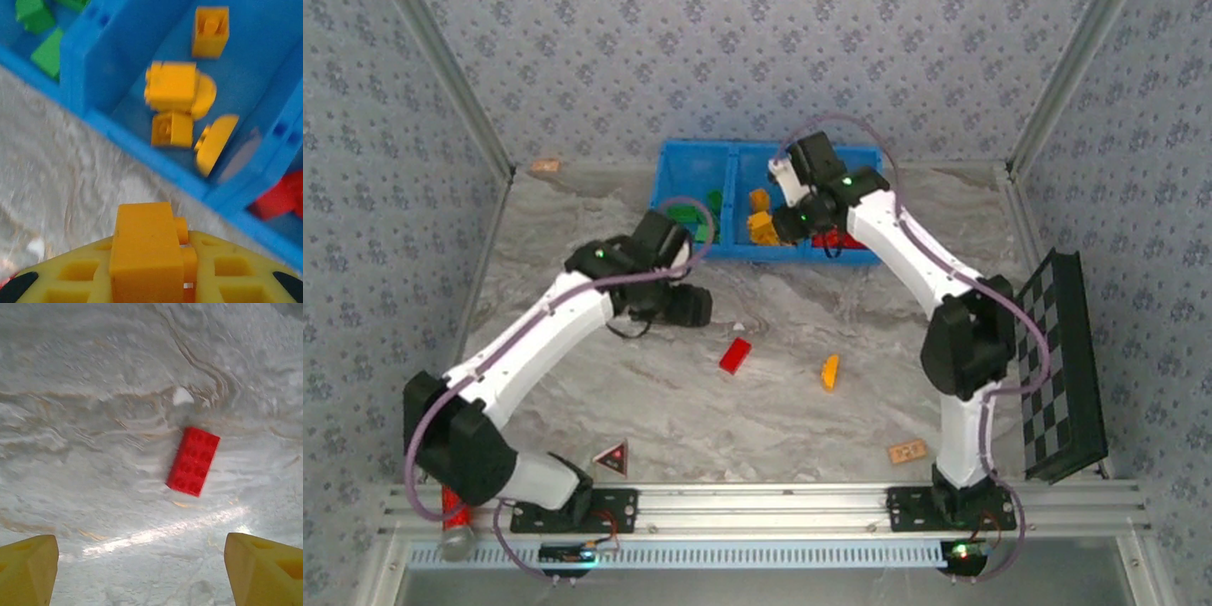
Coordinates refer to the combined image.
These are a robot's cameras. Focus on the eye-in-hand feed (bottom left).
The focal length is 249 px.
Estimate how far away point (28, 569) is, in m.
0.07
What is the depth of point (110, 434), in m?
0.24
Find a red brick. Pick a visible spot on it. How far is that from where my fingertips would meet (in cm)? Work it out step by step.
Where the fingertips would meet: at (140, 548), depth ~ 9.3 cm
Red brick: at (193, 461), depth ~ 24.1 cm
Ahead = object depth - fingertip depth = 24.1 - 9.3 = 14.8 cm
Right of the fingertips ~ 5.4 cm
Down from the fingertips ~ -2.8 cm
Total distance = sqrt(ahead**2 + right**2 + down**2) = sqrt(14.8**2 + 5.4**2 + (-2.8)**2) = 16.0 cm
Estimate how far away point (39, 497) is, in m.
0.24
